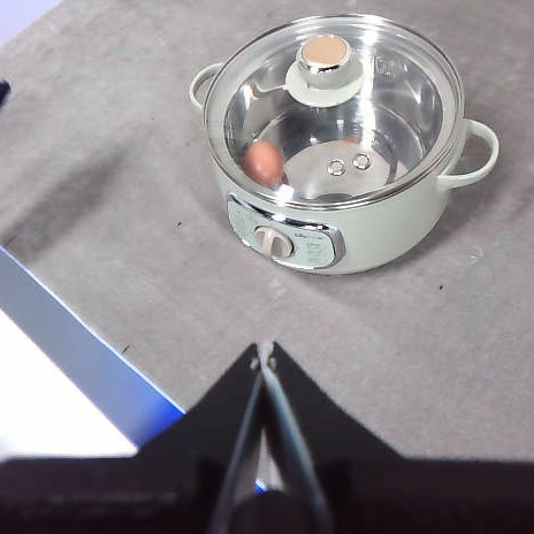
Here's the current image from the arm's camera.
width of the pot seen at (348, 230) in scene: 25 centimeters
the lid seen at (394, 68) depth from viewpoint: 52 centimeters
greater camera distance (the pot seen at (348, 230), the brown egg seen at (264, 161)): the brown egg
